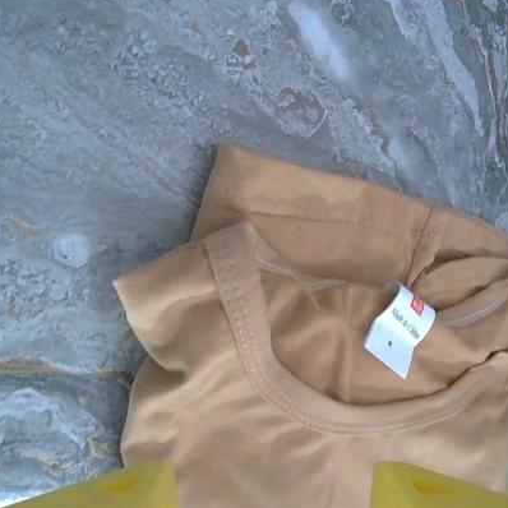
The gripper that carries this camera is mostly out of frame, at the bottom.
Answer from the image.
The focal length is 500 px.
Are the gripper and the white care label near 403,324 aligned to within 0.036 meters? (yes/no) No
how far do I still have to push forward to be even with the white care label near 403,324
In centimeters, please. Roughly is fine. 11
